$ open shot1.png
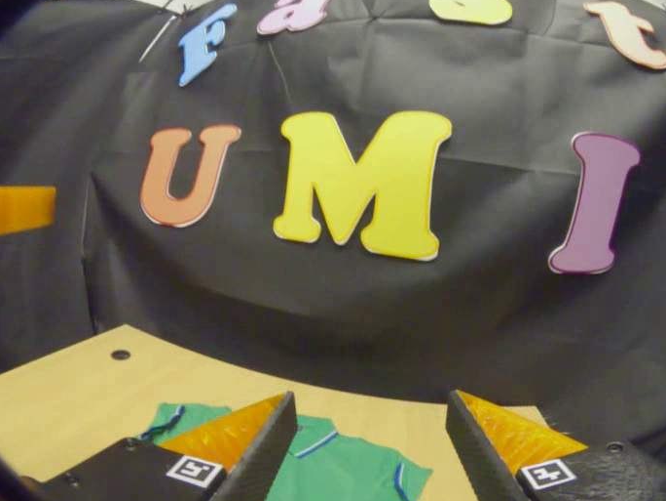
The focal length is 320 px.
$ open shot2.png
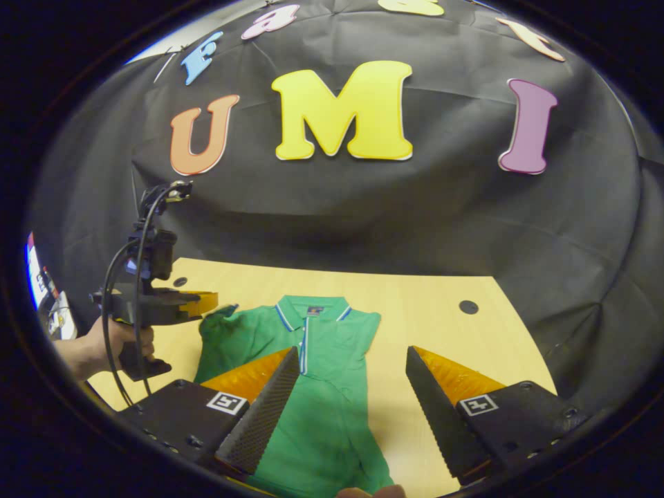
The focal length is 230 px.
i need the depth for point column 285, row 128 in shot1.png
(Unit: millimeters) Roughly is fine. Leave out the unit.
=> 640
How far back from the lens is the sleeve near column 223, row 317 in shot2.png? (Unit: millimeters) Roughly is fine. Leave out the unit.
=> 434
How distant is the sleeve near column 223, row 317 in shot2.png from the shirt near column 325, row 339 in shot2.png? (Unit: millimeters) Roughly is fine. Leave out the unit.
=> 238
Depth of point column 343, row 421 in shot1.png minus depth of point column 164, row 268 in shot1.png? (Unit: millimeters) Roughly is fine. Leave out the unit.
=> -257
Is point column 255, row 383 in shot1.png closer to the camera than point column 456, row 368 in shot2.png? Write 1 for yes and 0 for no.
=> 0
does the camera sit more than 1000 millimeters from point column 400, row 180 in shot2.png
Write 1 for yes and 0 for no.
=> 0
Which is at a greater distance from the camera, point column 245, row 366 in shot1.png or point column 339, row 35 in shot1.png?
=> point column 245, row 366 in shot1.png
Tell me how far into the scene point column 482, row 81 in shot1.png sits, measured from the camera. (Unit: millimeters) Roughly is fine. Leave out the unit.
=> 481
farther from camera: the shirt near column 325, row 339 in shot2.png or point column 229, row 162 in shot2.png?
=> point column 229, row 162 in shot2.png
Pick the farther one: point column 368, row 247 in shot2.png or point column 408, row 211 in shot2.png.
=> point column 368, row 247 in shot2.png
